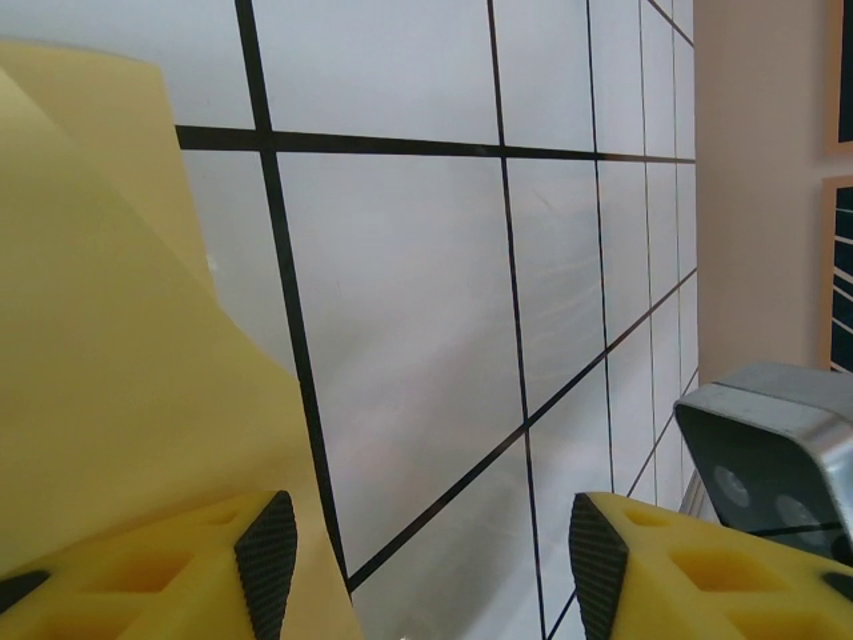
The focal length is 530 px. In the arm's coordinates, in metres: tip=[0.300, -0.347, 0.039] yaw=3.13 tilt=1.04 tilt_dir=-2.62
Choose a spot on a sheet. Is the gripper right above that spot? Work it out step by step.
Sheet: at (120, 374)
Spot straight below the gripper: (308, 483)
Error right in the picture ≈ -0.039 m
Error up in the picture ≈ 0.027 m
Picture right, in the arm's axes = (cos(yaw), sin(yaw)) = (cos(3.13), sin(3.13)) = (-1.000, 0.012)
Picture up, in the arm's axes = (-sin(yaw), cos(yaw)) = (-0.012, -1.000)
Move = error right × picture right + error up × picture up = -0.039 × (-1.000, 0.012) + 0.027 × (-0.012, -1.000) = (0.039, -0.027) m
Goal = tip + move = (0.300, -0.347) + (0.039, -0.027) = (0.339, -0.374) m
Distance to move = √(0.039² + (-0.027)²) = 0.047 m
Lined up (within 0.02 m)? 0.047 ≥ 0.02, so no
